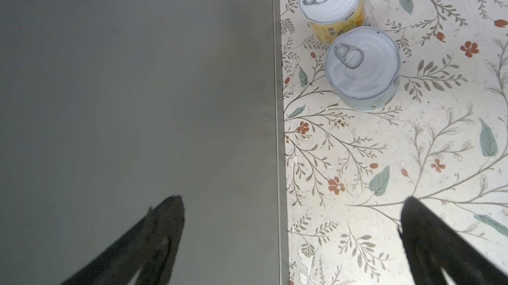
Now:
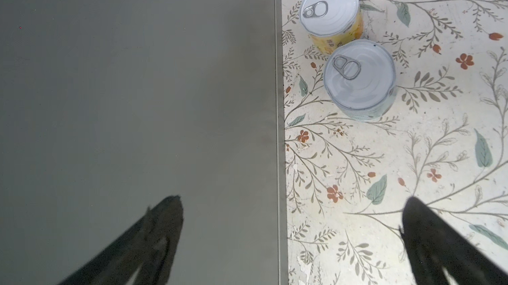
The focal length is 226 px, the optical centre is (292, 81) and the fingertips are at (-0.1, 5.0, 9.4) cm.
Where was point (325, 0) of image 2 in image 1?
out of view
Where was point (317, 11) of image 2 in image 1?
out of view
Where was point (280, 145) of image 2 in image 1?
[280, 137]
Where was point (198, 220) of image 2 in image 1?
[199, 219]
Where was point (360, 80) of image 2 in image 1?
[363, 69]
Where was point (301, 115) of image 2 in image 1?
[301, 107]
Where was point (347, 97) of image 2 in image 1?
[350, 86]
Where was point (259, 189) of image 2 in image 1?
[258, 182]
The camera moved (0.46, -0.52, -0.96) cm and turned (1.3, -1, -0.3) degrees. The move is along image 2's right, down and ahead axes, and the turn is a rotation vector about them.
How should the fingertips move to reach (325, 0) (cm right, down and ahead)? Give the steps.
In image 1: out of view, so can't triangulate
Depth by eye: about 28.4 cm
Right of the camera: about 4.2 cm
Down from the camera: about -9.6 cm
Offset = (right, down, depth) - fingertips = (4.2, -9.6, 28.4) - (-0.1, 5.0, 9.4) = (4.3, -14.6, 19.0) cm
Between the fingers? no
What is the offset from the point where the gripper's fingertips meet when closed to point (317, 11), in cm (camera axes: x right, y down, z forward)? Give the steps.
In image 1: out of view, so can't triangulate
Depth by eye: about 28.4 cm
Right of the camera: about 3.2 cm
Down from the camera: about -8.2 cm
Offset = (right, down, depth) - fingertips = (3.2, -8.2, 28.4) - (-0.1, 5.0, 9.4) = (3.3, -13.2, 19.0) cm
Between the fingers? no
